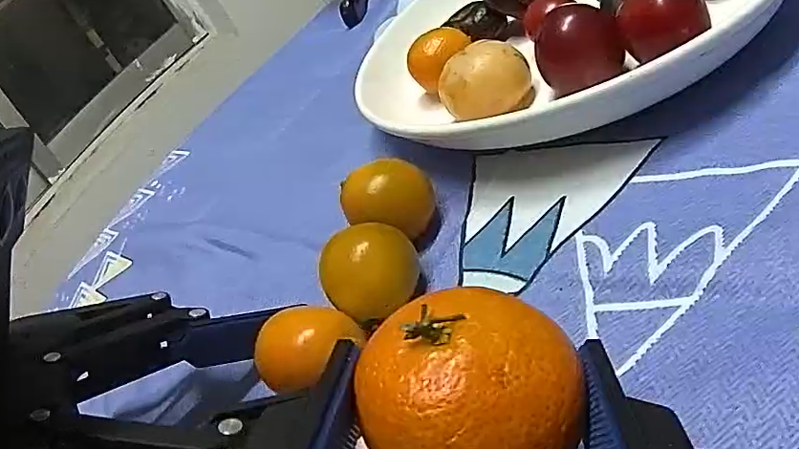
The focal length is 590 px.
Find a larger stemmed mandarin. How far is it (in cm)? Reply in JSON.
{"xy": [467, 397], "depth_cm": 9.4}
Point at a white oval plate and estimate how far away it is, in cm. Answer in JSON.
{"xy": [563, 128], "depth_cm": 21.8}
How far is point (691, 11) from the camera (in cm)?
20.6
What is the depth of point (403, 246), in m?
0.21
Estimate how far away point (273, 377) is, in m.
0.18
